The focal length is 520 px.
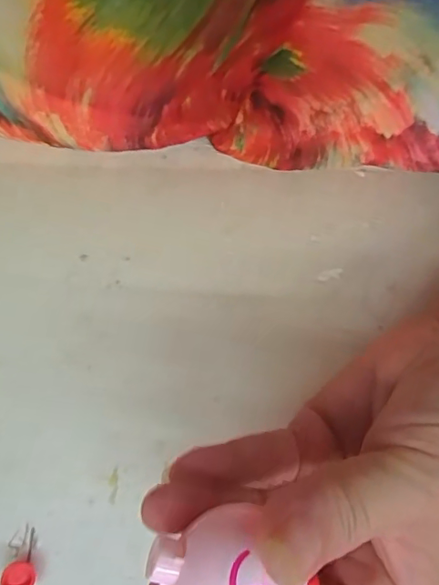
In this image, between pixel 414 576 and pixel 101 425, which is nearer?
pixel 414 576

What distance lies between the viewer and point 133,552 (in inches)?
7.86

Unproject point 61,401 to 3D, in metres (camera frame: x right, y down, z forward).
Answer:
(-0.066, 0.046, 0.219)

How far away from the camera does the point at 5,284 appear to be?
0.771 ft

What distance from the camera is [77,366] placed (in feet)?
0.730

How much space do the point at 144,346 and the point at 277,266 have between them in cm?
6.7

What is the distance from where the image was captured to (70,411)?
217 mm

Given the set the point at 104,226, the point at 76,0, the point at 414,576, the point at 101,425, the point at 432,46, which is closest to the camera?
the point at 414,576

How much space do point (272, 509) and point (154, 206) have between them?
0.520ft

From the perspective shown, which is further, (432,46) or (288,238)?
(288,238)

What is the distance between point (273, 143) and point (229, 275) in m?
0.057

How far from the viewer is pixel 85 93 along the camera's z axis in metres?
0.211

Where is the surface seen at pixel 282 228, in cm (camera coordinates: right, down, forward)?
(2.9, -2.8, 23.4)

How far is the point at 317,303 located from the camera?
0.222 m

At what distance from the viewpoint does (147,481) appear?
0.207 m

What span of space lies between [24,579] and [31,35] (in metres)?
0.203

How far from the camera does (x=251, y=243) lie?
232 mm

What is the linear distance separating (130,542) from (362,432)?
0.344 ft

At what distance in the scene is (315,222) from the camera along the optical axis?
0.768ft

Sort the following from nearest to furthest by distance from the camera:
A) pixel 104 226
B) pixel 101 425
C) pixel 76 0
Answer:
pixel 76 0, pixel 101 425, pixel 104 226

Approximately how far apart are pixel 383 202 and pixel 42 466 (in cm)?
18.7

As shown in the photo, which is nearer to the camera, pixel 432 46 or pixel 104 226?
pixel 432 46

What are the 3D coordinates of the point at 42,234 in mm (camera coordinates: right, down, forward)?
(-79, -25, 241)
